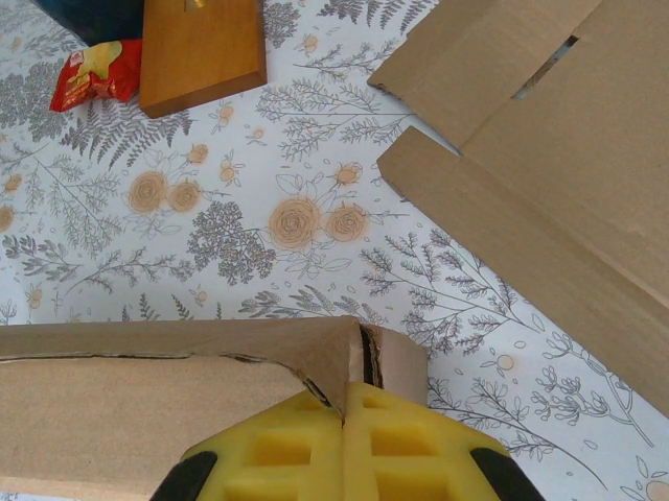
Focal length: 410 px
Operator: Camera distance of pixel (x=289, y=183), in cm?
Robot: approx. 32.0 centimetres
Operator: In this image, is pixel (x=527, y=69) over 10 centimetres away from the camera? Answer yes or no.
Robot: yes
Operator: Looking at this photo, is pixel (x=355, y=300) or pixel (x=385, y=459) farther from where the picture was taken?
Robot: pixel (x=355, y=300)
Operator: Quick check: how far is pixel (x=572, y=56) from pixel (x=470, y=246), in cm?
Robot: approx. 14.5 centimetres
